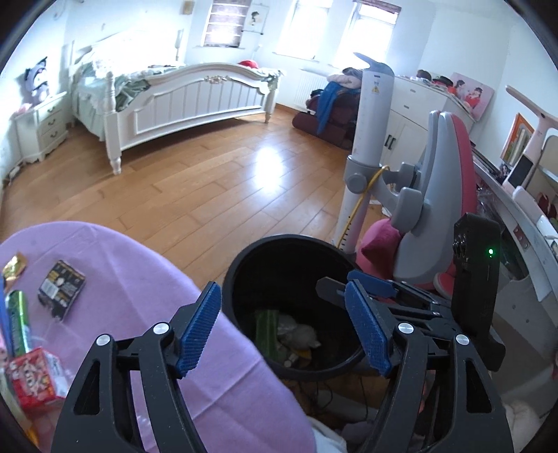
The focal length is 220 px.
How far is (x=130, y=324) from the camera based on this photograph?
5.69 inches

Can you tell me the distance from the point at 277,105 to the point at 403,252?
3.331m

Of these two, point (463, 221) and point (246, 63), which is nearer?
point (463, 221)

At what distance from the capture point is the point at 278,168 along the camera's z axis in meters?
1.564

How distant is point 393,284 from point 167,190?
48.19 inches

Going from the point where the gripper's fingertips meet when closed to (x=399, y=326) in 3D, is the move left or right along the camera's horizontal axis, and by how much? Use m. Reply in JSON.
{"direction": "right", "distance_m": 0.048}

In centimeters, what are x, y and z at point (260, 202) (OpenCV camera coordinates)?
(-11.2, -17.5, 121.6)

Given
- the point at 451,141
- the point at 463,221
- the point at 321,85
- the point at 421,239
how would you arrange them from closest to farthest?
the point at 463,221, the point at 451,141, the point at 421,239, the point at 321,85

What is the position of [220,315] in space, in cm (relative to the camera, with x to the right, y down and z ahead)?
(-5.5, 7.5, 18.3)

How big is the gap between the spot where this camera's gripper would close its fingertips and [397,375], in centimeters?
8.9

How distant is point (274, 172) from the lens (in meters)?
1.504

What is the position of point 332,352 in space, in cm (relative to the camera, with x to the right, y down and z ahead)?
(12.1, 27.7, 43.2)

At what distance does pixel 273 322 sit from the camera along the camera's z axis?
52.5 centimetres

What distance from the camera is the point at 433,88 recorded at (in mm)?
1179

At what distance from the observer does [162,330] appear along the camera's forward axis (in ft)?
0.226

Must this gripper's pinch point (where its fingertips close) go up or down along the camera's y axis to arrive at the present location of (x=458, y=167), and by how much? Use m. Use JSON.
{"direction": "up", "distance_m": 0.151}

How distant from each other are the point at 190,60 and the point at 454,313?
162.56 inches

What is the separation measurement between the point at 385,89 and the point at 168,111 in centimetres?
147.2

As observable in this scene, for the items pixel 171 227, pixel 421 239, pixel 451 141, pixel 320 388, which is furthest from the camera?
pixel 171 227

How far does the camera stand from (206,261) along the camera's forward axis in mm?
852

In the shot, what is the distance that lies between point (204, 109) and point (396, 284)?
1.870 meters

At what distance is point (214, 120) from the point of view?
1693 millimetres

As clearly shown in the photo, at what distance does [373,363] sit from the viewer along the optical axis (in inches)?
2.65

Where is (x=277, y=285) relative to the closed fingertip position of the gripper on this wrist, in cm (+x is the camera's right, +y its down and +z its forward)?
(-0.8, 9.1, 37.2)

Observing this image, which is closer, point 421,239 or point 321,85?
point 421,239

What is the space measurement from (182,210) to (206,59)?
3292 mm

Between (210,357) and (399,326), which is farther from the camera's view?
(210,357)
